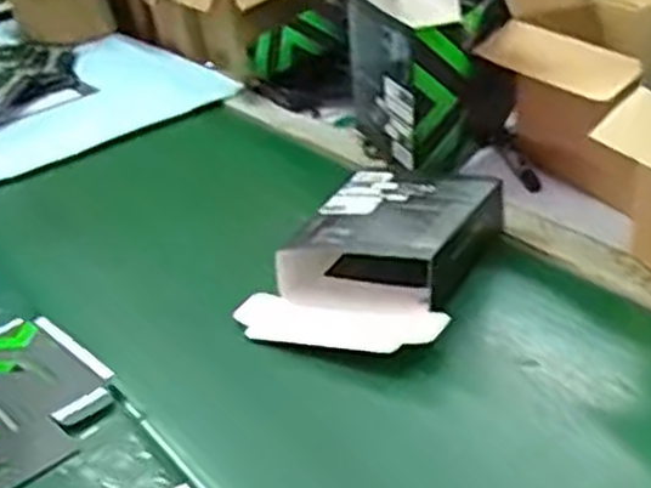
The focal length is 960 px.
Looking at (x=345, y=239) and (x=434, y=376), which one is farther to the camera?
(x=345, y=239)

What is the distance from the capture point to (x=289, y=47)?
1380mm

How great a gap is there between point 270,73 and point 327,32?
0.134 m

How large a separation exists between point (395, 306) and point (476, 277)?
0.093 meters

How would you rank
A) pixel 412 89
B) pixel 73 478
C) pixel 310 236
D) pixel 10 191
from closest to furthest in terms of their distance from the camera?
pixel 73 478 < pixel 310 236 < pixel 412 89 < pixel 10 191

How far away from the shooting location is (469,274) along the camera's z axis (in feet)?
2.974

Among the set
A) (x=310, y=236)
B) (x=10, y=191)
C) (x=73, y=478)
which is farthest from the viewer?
(x=10, y=191)

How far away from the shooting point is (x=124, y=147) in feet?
4.194

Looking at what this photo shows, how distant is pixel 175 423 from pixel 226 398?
0.048 metres

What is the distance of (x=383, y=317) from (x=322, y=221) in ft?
0.449

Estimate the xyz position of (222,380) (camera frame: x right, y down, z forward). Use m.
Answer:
(-0.089, 0.119, 0.842)

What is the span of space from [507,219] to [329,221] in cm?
19.3

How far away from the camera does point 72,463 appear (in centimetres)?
74.0

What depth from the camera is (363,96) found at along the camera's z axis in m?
1.178

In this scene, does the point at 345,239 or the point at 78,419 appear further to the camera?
the point at 345,239

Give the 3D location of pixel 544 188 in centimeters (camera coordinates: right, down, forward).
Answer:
(24.4, -6.1, 106.0)

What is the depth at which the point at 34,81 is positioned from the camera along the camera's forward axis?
1.408 metres

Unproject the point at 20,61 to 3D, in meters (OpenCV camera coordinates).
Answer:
(-0.450, -0.269, 1.449)

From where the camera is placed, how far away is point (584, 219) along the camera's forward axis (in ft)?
3.403

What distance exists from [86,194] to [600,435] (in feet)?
2.403

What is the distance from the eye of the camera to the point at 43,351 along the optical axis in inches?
33.80

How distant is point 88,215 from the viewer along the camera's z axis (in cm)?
119.8

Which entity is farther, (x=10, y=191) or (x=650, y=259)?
(x=10, y=191)
